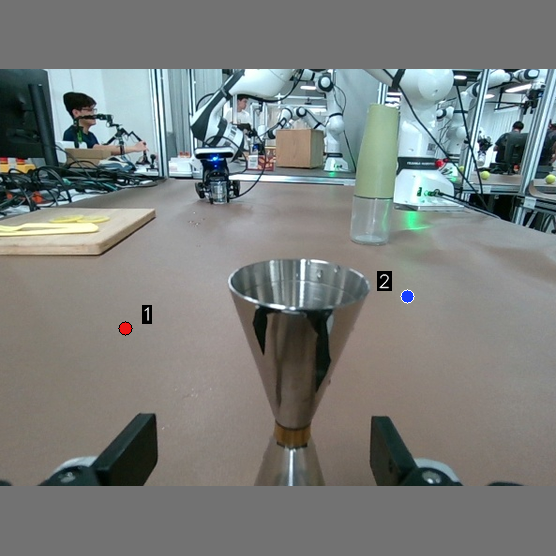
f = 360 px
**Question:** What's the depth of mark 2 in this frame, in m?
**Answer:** 0.424

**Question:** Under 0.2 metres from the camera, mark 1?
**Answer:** no

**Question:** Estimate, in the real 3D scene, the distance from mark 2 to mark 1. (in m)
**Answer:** 0.307

